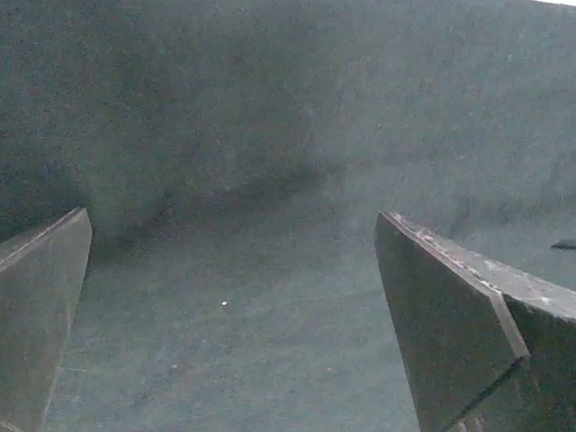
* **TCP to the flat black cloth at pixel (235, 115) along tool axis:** 1.1in
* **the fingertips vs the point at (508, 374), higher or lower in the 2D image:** higher
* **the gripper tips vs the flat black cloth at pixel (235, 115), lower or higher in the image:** lower
